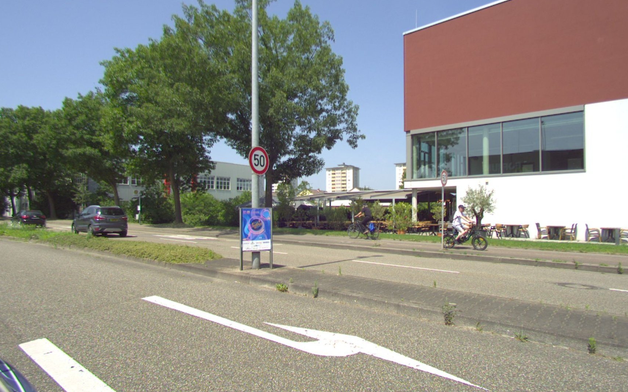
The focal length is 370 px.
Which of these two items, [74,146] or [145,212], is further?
[145,212]

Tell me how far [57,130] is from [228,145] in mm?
18697

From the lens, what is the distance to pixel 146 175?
3405cm

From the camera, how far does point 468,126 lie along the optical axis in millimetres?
23932

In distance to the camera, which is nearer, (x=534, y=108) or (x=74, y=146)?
(x=534, y=108)

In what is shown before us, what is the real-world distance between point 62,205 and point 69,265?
5901 cm

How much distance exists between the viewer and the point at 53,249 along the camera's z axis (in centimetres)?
1289

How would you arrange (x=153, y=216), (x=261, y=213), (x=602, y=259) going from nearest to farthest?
(x=602, y=259) → (x=261, y=213) → (x=153, y=216)

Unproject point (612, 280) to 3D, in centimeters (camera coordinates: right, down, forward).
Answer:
(682, 188, 850)

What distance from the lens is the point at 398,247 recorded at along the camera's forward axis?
15.0m

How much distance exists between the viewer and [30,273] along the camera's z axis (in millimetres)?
8163

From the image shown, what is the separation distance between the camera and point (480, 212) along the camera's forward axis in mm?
23332

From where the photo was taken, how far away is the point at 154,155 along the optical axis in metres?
31.5

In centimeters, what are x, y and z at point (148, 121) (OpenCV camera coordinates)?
(-1024, -449, 2247)

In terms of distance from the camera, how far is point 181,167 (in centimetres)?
3068

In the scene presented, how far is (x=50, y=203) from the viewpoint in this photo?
181 ft

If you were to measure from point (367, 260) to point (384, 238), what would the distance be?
5839mm

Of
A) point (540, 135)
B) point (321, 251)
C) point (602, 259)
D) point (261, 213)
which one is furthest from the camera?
point (261, 213)

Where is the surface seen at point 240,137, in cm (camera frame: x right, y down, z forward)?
(-489, -377, 2409)

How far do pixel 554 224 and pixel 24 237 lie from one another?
88.3 ft

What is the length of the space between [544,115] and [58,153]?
41.3m

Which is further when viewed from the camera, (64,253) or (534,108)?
(534,108)

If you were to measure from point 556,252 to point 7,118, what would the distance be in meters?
65.8
